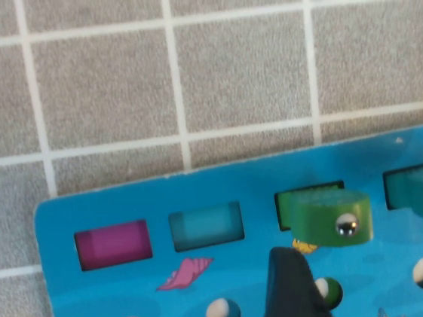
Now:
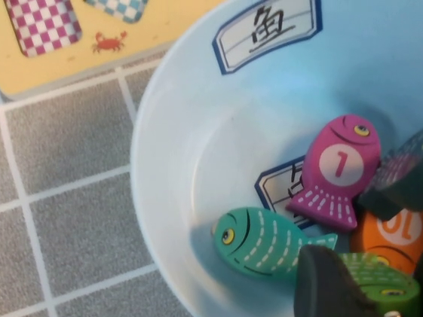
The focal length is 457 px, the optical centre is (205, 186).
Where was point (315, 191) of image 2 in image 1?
out of view
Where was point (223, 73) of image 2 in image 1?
out of view
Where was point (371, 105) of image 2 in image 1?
out of view
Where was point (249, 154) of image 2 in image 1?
out of view
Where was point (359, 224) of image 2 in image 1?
out of view
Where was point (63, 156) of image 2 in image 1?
out of view
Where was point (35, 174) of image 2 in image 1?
out of view
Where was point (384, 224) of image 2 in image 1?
out of view
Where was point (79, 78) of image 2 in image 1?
out of view
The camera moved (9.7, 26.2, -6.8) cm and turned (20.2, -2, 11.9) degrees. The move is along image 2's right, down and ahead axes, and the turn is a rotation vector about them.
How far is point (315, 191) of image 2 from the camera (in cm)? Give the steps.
Match in image 1: out of view, so can't triangulate
Depth ≈ 15.4 cm
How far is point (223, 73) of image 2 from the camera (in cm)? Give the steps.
Match in image 1: out of view, so can't triangulate
Depth ≈ 15.9 cm
